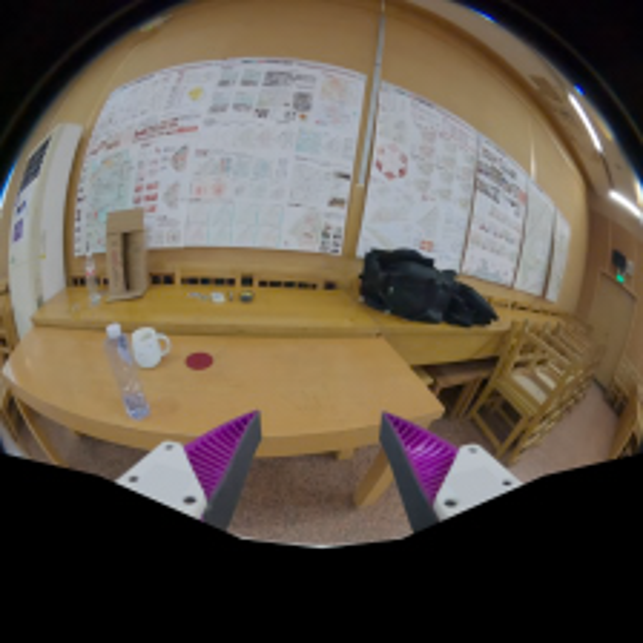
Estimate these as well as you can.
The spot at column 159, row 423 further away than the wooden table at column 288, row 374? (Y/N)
N
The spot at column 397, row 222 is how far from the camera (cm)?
Approx. 134.1 cm
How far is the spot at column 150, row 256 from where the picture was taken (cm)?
Approx. 107.5 cm
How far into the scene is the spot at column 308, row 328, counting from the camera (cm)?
Approx. 93.5 cm
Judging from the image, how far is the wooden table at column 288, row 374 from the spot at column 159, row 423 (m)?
Approx. 0.395 m
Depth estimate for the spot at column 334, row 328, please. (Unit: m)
Approx. 0.964 m
